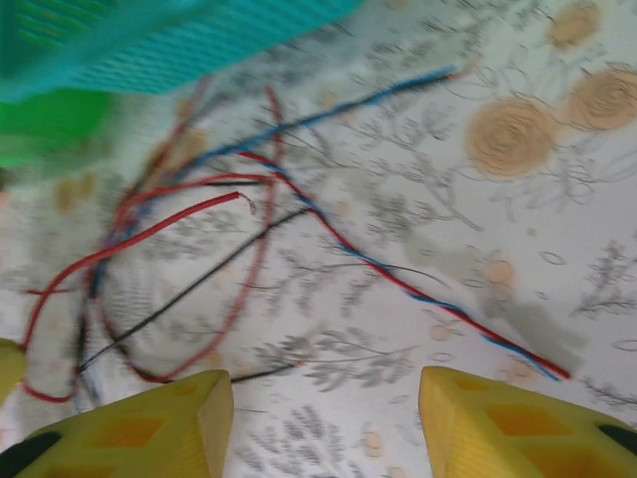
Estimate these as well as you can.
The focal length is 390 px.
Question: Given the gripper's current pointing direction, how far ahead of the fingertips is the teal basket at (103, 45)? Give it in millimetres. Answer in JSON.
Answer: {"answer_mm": 133}

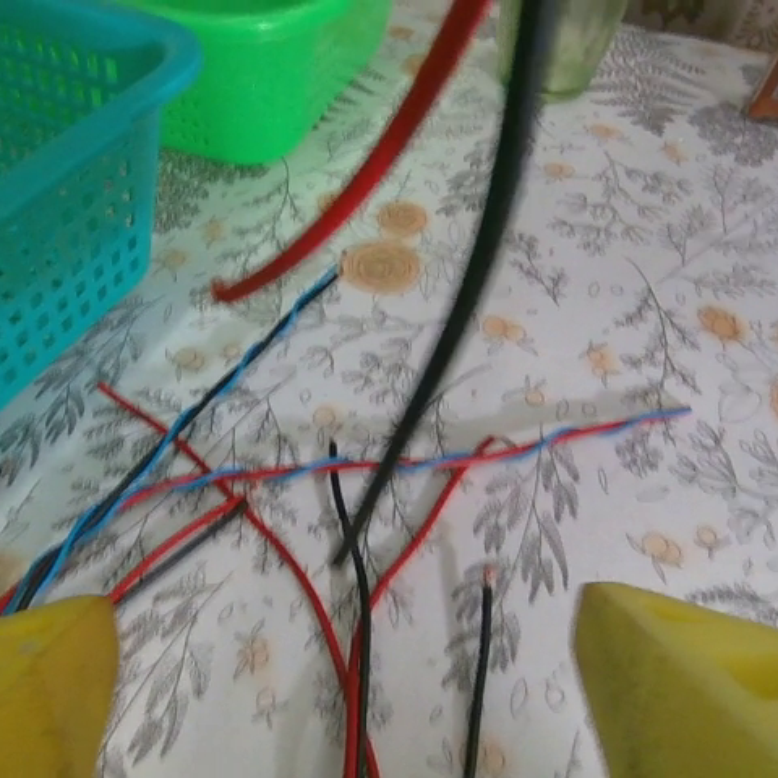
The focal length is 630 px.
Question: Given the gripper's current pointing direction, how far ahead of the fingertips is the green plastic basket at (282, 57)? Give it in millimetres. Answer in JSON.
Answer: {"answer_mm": 261}

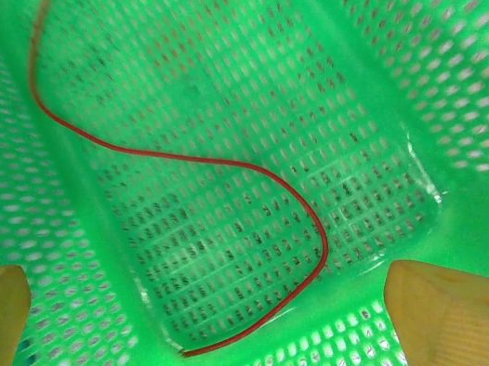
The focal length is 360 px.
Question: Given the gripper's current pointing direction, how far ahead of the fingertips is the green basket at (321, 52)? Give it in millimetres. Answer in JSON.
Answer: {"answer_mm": 155}

